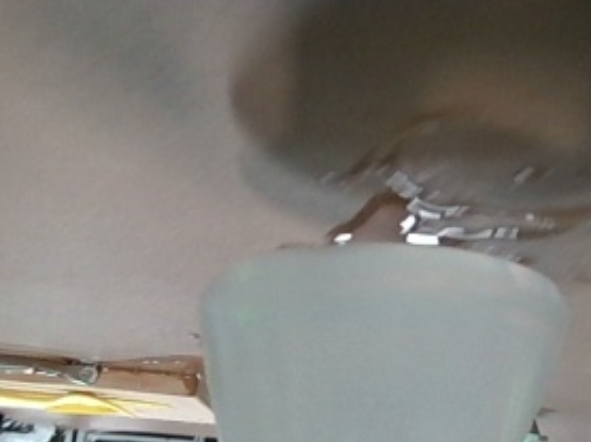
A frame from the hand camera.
Input: What's nearer the camera in this picture, the surface at (404, 162) or the surface at (456, 105)?
[A] the surface at (404, 162)
[B] the surface at (456, 105)
Output: B
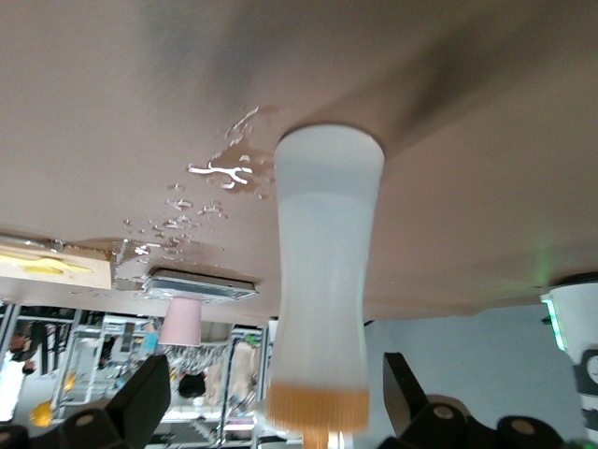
Input: What's nearer the camera in this picture, the surface at (518, 148) or the surface at (359, 425)?
[A] the surface at (359, 425)
[B] the surface at (518, 148)
Output: A
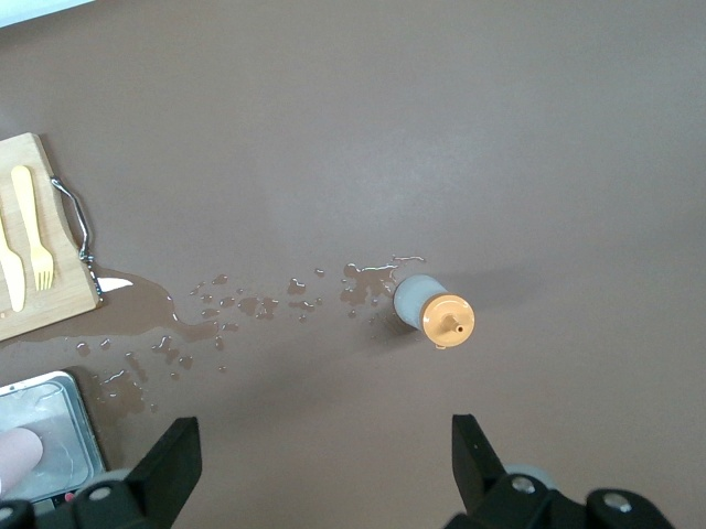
Input: What's nearer the camera in this picture, the surface at (471, 319) or the surface at (301, 142)?
[A] the surface at (301, 142)
[B] the surface at (471, 319)
Output: B
